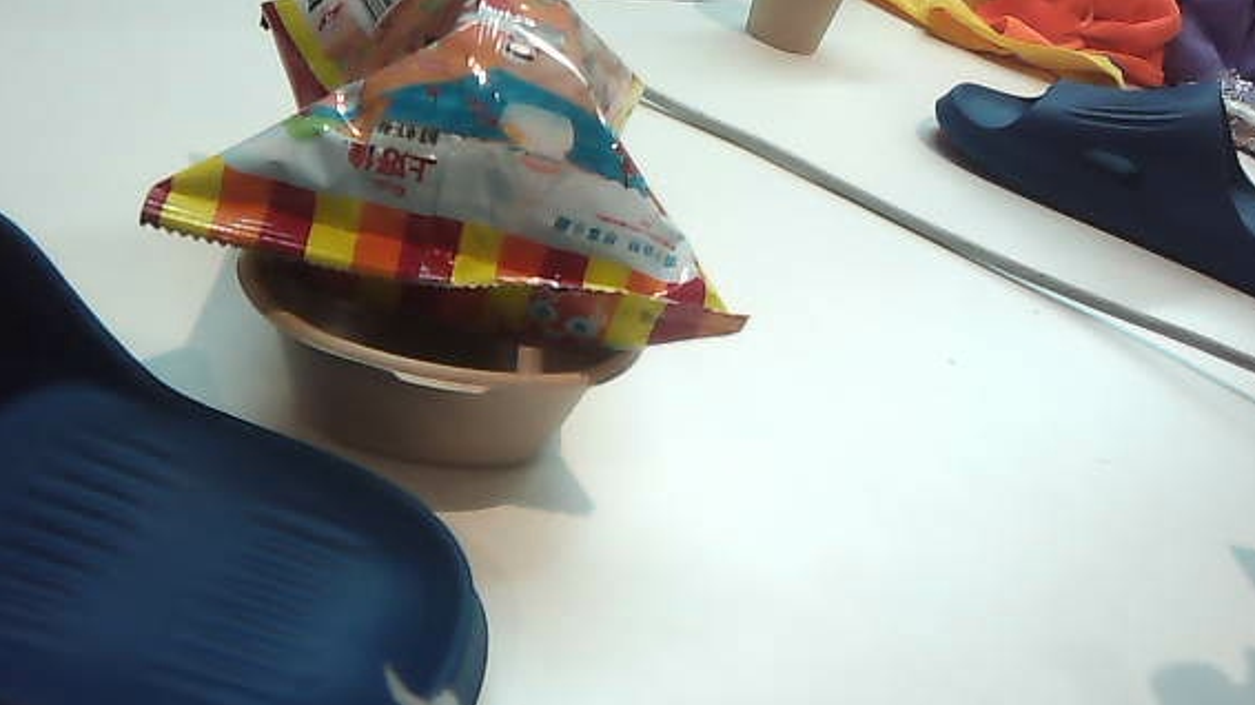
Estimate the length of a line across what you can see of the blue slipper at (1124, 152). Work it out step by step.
Real size: about 7.9 cm
Opposite edges: (1093, 224), (1151, 92)
Size in the image = sqrt((1151 - 1093)^2 + (224 - 92)^2) = 144 px
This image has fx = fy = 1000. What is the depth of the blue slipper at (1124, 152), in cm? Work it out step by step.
Distance from the camera = focal length * real size / size in the image = 1000 * 7.9 / 144 = 54.9 cm
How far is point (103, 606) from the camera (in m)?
0.21
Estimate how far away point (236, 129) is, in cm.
42.2
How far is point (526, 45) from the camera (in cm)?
25.5
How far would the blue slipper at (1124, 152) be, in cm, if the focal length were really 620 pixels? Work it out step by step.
Distance from the camera = focal length * real size / size in the image = 620 * 7.9 / 144 = 34.0 cm
